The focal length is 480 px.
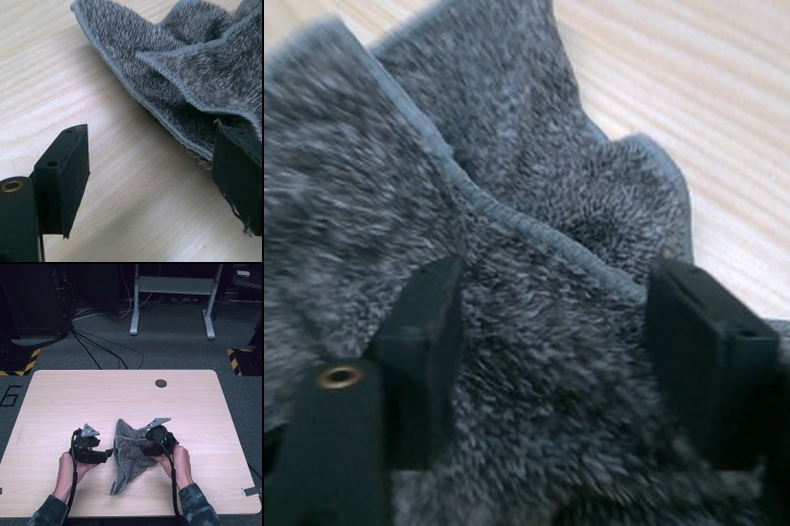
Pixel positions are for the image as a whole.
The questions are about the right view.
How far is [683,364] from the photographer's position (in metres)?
0.08

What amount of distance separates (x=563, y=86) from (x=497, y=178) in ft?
0.16

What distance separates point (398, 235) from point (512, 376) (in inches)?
2.16

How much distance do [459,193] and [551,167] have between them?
4.2 centimetres

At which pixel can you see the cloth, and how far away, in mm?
(291, 220), 130 mm

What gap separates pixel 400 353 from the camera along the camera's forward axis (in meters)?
0.07

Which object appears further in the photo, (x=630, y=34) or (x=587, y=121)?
(x=630, y=34)

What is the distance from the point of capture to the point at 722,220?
17.6 cm

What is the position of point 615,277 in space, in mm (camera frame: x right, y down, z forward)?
(25, 4, 134)

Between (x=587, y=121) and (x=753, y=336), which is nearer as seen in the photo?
(x=753, y=336)

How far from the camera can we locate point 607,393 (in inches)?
4.50

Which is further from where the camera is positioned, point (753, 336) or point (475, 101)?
point (475, 101)

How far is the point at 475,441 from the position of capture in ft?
0.37

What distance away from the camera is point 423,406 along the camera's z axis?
0.07 metres

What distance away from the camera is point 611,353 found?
0.392ft

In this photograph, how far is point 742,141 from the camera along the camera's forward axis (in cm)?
18.9

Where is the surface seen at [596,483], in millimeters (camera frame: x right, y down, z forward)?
(16, 50, 109)

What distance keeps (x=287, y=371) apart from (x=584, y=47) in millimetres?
169
